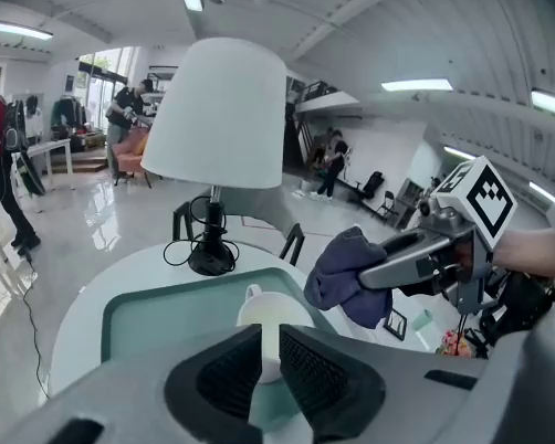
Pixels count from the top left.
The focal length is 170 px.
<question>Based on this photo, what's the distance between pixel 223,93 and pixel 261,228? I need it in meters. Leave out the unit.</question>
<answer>1.740</answer>
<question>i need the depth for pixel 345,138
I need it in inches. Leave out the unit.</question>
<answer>194.2</answer>
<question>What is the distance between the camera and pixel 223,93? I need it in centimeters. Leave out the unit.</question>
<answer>15.3</answer>
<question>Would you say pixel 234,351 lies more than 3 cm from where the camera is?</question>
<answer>yep</answer>
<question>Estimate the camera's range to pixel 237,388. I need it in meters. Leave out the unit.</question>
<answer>0.060</answer>
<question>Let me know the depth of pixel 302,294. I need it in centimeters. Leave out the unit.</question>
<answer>31.0</answer>
